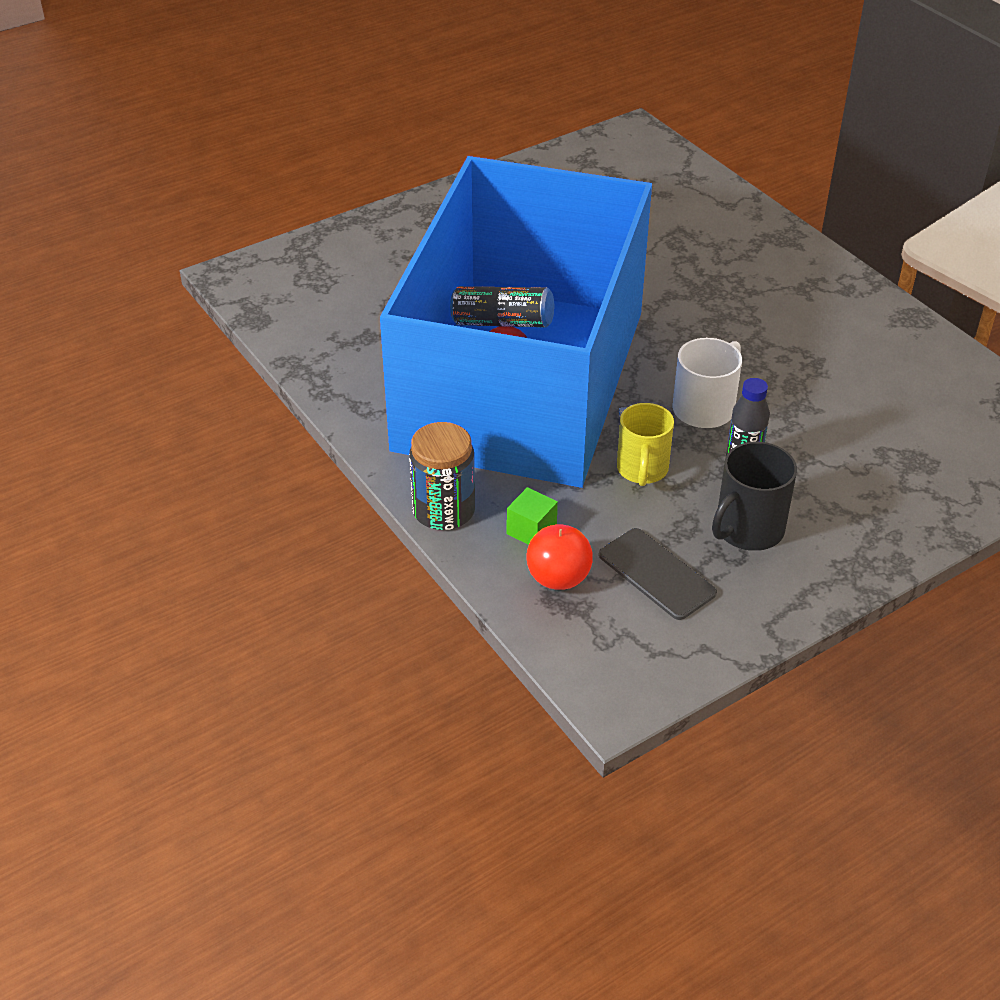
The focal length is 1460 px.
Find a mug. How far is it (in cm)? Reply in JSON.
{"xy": [752, 507], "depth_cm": 173.9}
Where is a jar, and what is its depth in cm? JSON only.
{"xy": [442, 476], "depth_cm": 174.2}
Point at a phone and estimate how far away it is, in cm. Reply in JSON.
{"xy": [657, 573], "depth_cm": 175.1}
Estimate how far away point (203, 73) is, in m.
4.12
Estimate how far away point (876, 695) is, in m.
2.55
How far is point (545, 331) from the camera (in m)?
2.10
